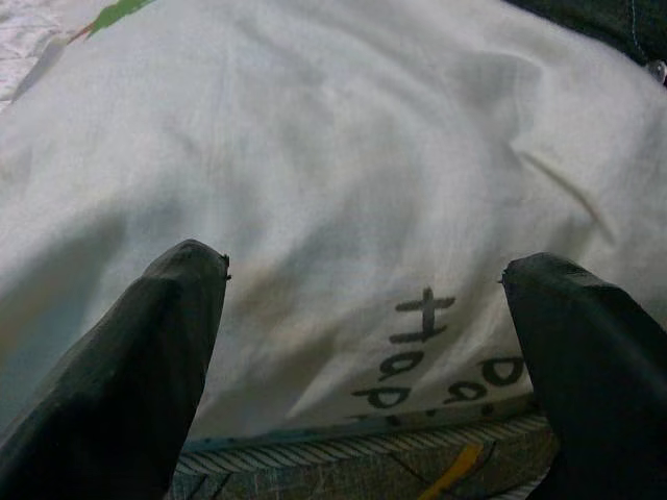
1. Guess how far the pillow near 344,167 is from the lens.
139 mm
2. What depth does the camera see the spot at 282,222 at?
133 mm
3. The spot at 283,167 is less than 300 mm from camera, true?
yes
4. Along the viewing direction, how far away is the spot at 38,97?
178 mm
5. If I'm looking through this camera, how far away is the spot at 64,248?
124 mm
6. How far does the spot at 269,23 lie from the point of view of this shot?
185 mm
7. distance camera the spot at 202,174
134 mm
